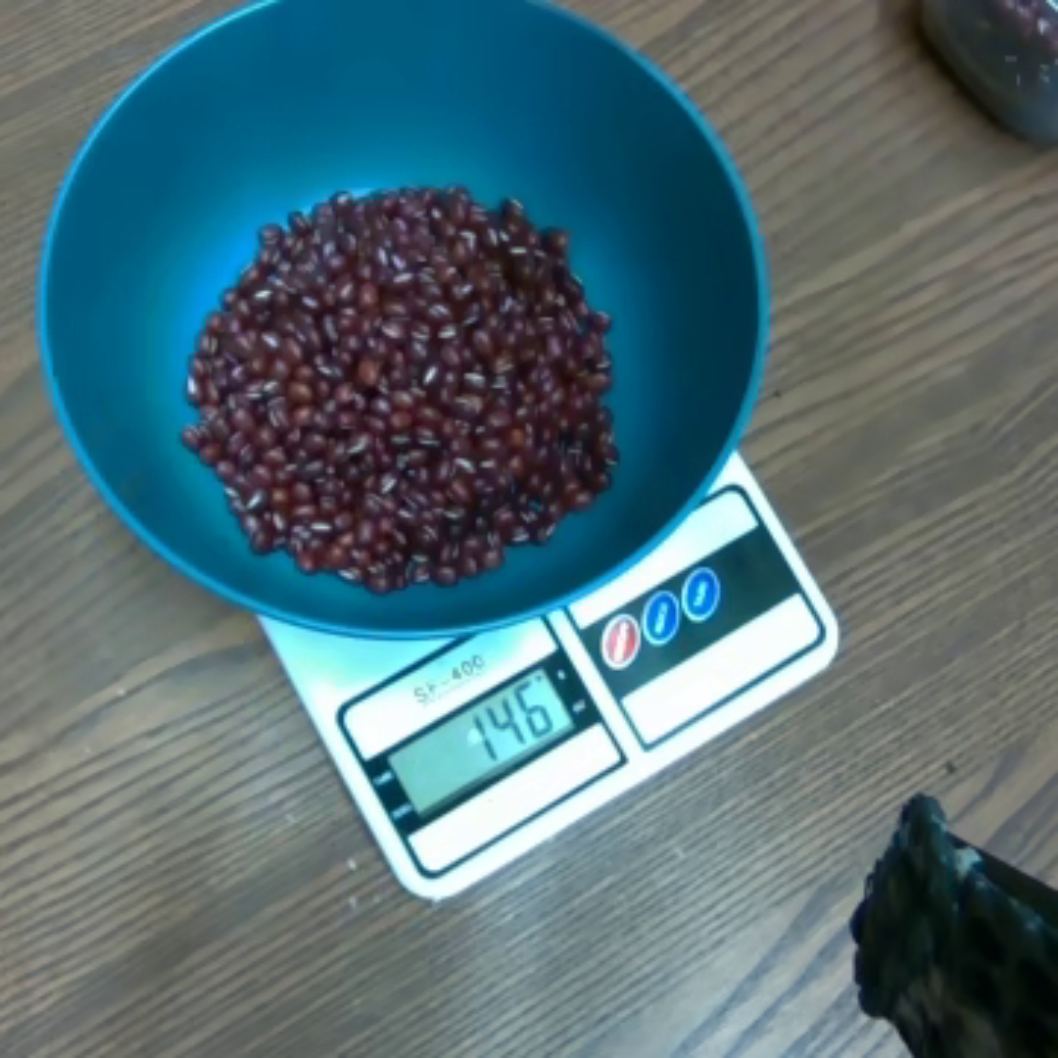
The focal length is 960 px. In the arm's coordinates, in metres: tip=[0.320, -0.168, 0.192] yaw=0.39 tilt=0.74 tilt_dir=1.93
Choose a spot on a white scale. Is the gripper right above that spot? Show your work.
White scale: pixel (492, 730)
Where the gripper would land: (408, 828)
Offset right in the image ≈ 0.023 m
Offset up in the image ≈ 0.028 m
Image right, in the arm's axes = (cos(yaw), sin(yaw)) = (cos(0.39), sin(0.39)) = (0.925, 0.380)
Image up, in the arm's axes = (-sin(yaw), cos(yaw)) = (-0.380, 0.925)
Move = offset right × image right + offset up × image up = 0.023 × (0.925, 0.380) + 0.028 × (-0.380, 0.925) = (0.011, 0.035) m
Target = tip + move = (0.320, -0.168) + (0.011, 0.035) = (0.331, -0.133) m
Length of the move = √(0.011² + 0.035²) = 0.037 m
Lined up (within 0.02 m)? 0.037 ≥ 0.02, so no
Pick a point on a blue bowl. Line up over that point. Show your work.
Blue bowl: pixel (321, 98)
Where the gripper would land: (408, 828)
Offset right in the image ≈ -0.028 m
Offset up in the image ≈ 0.197 m
Image right, in the arm's axes = (cos(yaw), sin(yaw)) = (cos(0.39), sin(0.39)) = (0.925, 0.380)
Image up, in the arm's axes = (-sin(yaw), cos(yaw)) = (-0.380, 0.925)
Move = offset right × image right + offset up × image up = -0.028 × (0.925, 0.380) + 0.197 × (-0.380, 0.925) = (-0.101, 0.172) m
Target = tip + move = (0.320, -0.168) + (-0.101, 0.172) = (0.219, 0.004) m
Length of the move = √((-0.101)² + 0.172²) = 0.199 m
Lined up already (within 0.02 m)? 0.199 ≥ 0.02, so no
